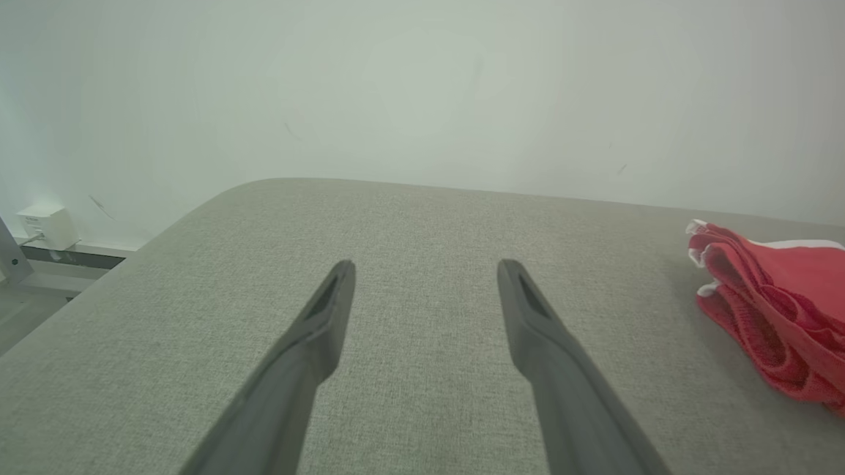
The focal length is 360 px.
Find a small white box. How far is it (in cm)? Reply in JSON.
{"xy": [45, 227], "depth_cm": 72.5}
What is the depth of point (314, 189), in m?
0.454
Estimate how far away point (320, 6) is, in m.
0.527
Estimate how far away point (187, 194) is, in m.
0.707
